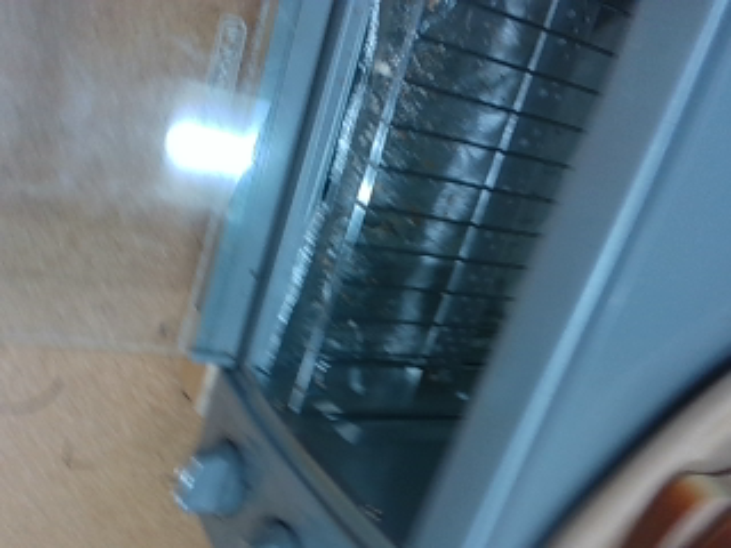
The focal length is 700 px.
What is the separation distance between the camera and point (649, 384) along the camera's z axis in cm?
24.7

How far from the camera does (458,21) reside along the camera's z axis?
1.147 ft

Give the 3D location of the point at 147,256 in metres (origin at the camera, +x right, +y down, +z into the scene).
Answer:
(-0.132, -0.008, 0.404)

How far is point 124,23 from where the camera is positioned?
34.7cm

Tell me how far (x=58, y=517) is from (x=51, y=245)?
19.0cm

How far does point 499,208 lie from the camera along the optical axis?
1.324 ft

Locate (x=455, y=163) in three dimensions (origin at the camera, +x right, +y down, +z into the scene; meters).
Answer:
(0.043, -0.059, 0.383)

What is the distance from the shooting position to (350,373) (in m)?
0.391

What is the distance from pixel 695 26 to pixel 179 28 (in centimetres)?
25.7

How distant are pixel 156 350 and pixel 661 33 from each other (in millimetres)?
339

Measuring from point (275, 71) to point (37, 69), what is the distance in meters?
0.118

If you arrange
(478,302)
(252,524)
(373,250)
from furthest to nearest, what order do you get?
(478,302) → (373,250) → (252,524)

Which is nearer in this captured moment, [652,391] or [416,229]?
[652,391]

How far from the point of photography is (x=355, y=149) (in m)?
0.325

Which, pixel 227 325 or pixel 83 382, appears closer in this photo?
pixel 227 325

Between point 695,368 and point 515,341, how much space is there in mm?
73

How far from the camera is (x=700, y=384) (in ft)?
0.844

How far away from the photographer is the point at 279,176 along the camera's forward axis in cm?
34.1

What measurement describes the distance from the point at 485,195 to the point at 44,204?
9.34 inches

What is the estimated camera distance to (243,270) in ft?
1.166

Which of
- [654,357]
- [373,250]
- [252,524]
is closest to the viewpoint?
[654,357]

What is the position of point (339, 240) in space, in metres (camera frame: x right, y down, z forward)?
(-0.018, -0.015, 0.346)

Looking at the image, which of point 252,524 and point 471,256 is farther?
point 471,256
